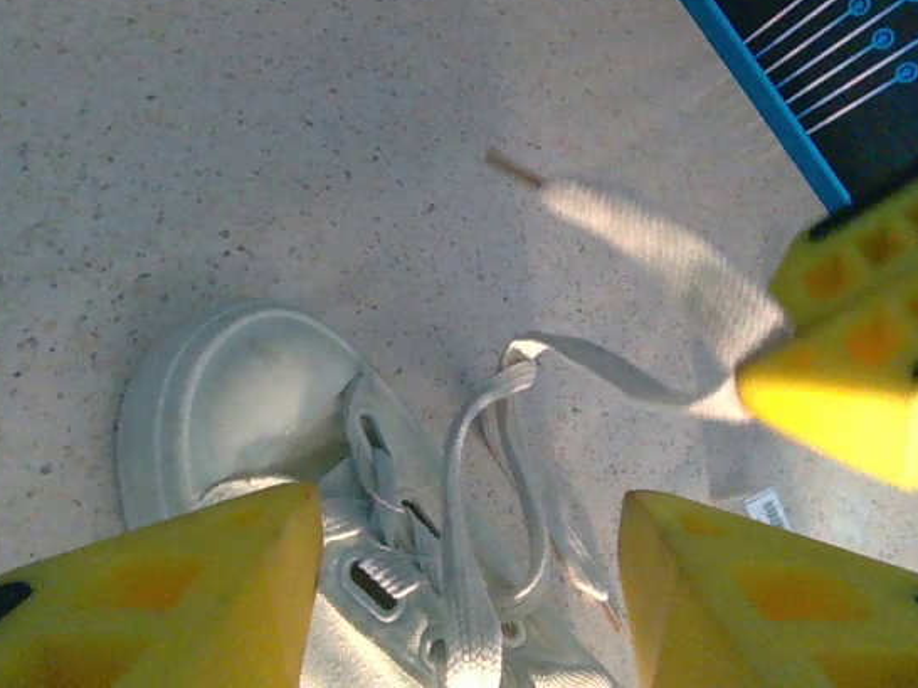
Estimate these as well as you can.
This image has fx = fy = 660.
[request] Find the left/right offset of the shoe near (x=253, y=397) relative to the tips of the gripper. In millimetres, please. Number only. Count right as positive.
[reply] -69
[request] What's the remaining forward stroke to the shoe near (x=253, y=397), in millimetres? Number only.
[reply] 98
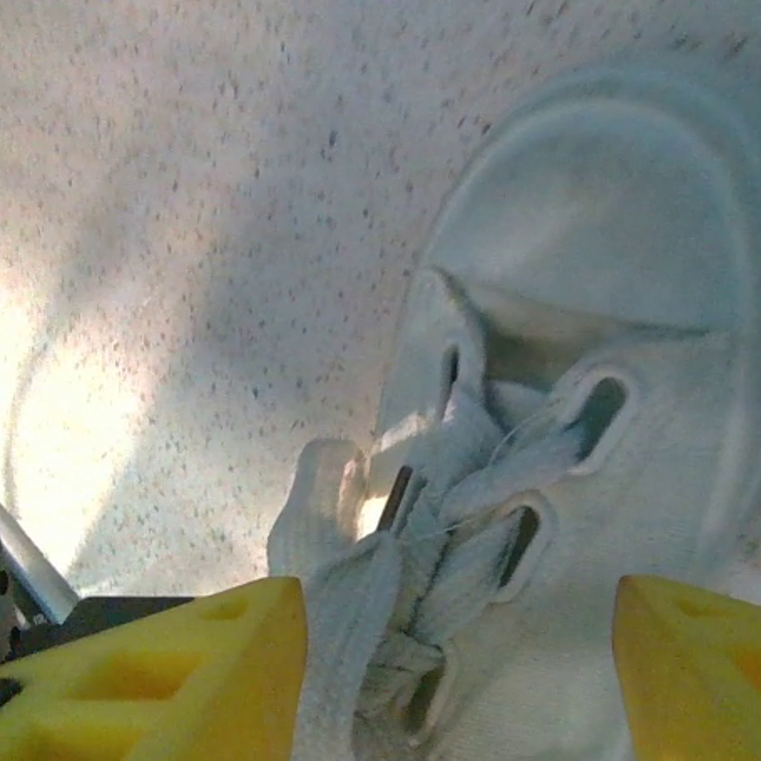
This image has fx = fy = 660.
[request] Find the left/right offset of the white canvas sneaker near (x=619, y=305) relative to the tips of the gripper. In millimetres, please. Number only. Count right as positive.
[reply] 30
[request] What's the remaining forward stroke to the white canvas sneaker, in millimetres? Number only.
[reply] 46
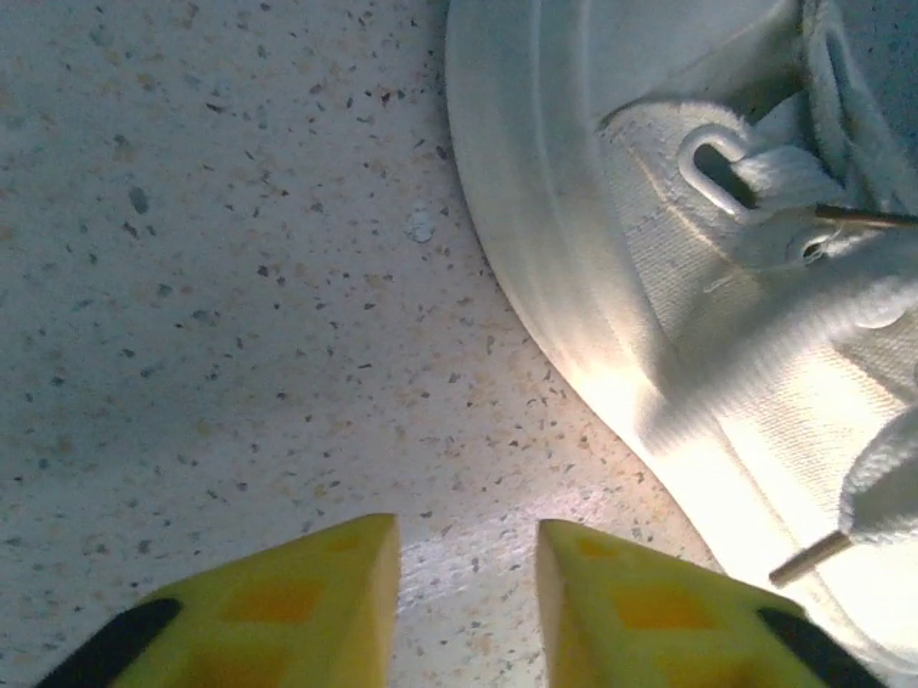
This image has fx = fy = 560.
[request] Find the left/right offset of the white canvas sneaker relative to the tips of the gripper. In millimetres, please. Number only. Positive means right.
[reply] 37
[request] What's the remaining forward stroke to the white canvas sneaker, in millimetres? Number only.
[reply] 49
